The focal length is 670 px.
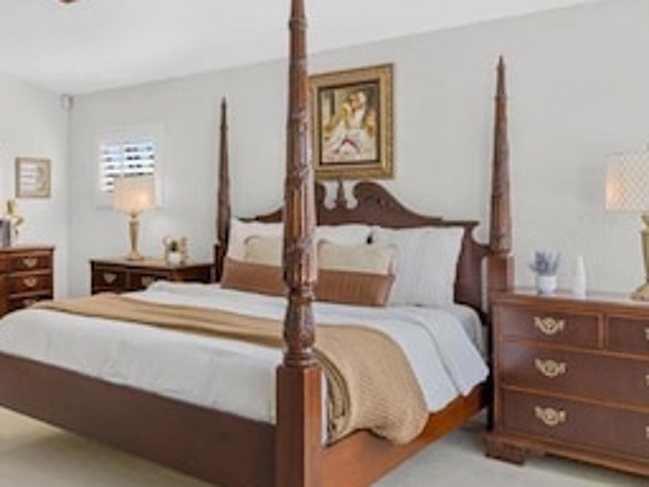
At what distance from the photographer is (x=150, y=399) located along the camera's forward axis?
9.22 ft

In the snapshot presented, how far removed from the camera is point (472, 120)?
4545mm

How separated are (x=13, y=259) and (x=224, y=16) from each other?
2723 mm

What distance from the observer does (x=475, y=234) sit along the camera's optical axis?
450 cm

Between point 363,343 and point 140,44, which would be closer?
point 363,343

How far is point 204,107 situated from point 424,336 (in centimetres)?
301

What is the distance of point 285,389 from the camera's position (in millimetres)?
2410

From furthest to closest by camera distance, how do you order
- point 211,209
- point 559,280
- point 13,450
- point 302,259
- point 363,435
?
1. point 211,209
2. point 559,280
3. point 13,450
4. point 363,435
5. point 302,259

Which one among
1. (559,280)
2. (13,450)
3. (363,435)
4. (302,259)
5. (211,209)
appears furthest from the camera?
(211,209)

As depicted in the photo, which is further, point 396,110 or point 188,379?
point 396,110

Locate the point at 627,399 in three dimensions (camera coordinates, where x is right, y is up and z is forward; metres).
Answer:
(1.34, -0.71, 3.55)

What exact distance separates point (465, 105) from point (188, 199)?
2.41 metres

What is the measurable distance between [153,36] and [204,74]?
805mm

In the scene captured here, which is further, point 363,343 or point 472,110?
point 472,110

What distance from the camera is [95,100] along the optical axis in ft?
20.4

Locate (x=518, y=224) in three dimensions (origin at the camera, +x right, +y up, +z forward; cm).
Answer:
(111, 13, 443)

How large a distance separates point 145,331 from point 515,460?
6.68 ft

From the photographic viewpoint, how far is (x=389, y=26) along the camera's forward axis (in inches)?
179

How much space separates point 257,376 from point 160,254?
3.55 metres

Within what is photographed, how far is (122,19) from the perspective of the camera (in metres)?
4.47

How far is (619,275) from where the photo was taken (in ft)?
13.8

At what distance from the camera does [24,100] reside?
588 cm

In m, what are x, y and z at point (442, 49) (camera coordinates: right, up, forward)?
(0.72, 1.28, 4.59)
